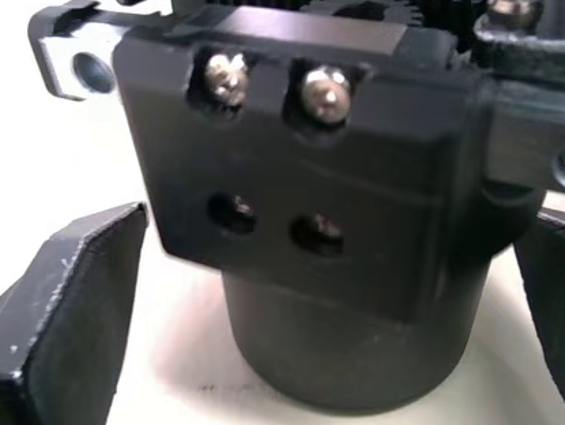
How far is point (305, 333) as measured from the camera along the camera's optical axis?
0.08 meters

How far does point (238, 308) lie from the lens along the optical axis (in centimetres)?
9.2

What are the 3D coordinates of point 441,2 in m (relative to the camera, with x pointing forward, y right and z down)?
(0.068, 0.021, -0.027)

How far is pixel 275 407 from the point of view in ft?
0.31

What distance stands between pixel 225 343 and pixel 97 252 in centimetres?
3.9

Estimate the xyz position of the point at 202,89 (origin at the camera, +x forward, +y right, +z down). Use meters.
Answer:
(0.060, -0.009, -0.014)

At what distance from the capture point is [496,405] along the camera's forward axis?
9.2 cm

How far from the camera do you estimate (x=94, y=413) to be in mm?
75

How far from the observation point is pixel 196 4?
7.6cm

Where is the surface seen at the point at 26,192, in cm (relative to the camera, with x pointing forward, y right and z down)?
(13.8, -6.6, -0.5)

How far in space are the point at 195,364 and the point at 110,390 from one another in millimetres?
22

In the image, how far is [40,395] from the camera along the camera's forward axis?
0.197ft

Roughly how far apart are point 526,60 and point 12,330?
6.5 centimetres

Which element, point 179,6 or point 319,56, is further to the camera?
point 179,6

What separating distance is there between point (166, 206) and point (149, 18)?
0.02 m

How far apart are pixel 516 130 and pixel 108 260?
0.06 m

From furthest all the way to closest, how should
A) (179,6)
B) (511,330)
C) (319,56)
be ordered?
(511,330), (179,6), (319,56)

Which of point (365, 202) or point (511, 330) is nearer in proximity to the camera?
point (365, 202)

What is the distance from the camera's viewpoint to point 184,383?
0.325 feet

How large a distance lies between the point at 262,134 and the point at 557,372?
0.06m

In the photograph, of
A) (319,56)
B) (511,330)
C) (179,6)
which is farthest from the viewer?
(511,330)

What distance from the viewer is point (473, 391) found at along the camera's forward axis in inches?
3.70
